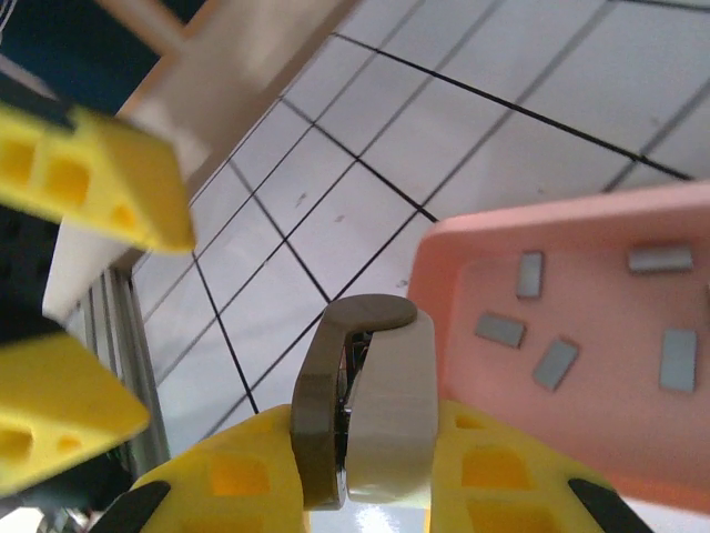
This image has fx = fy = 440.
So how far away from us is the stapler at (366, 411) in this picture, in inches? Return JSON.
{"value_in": 3.0}
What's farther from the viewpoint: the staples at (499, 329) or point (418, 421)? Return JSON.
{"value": "staples at (499, 329)"}
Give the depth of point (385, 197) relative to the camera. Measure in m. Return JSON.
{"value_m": 0.359}
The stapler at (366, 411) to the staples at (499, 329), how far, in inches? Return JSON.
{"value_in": 7.5}
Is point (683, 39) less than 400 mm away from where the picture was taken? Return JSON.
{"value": true}
